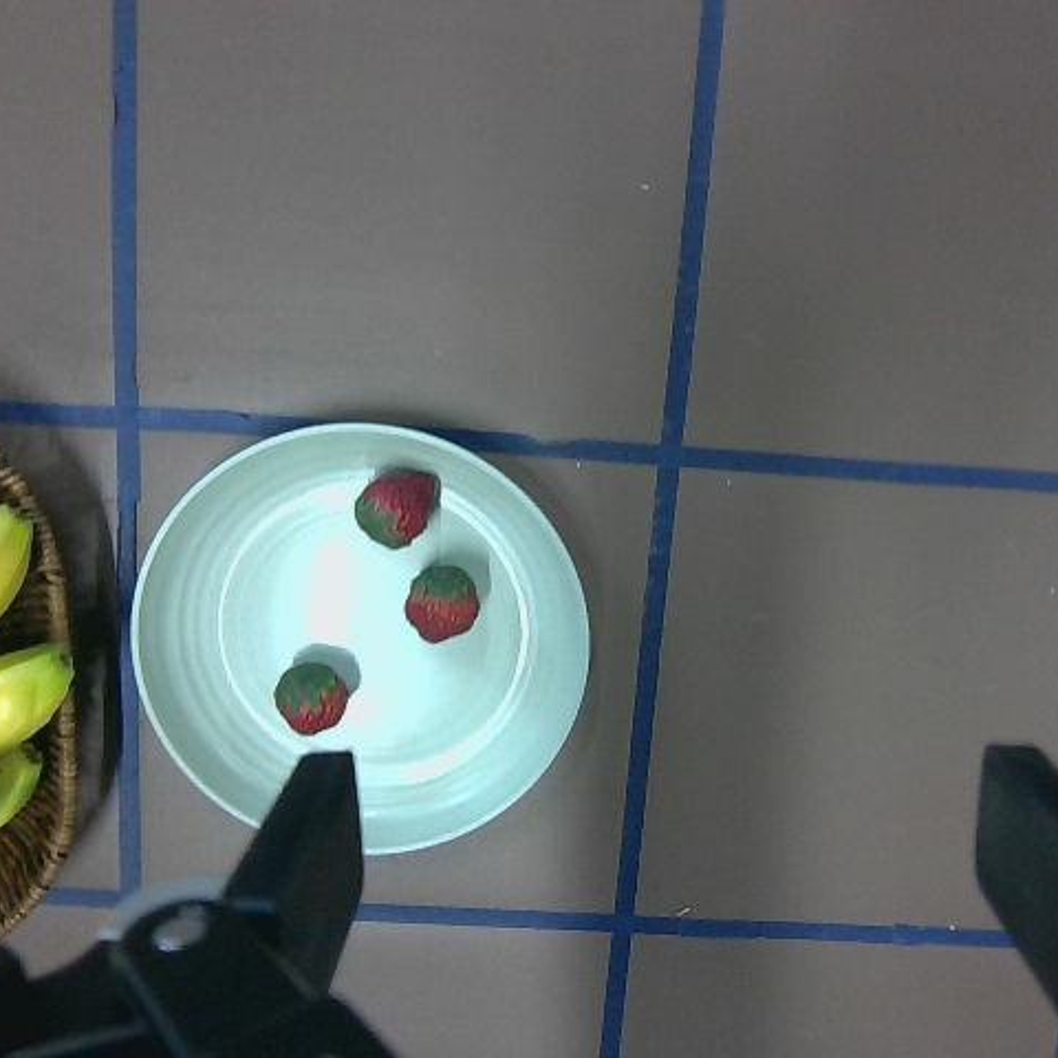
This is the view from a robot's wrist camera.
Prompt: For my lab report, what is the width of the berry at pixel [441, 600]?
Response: 3.1 cm

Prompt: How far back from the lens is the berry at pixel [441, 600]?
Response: That's 43.9 cm.

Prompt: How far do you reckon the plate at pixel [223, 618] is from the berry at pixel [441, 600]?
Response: I'd say 10.3 cm.

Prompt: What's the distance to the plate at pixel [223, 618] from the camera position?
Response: It's 46.1 cm away.

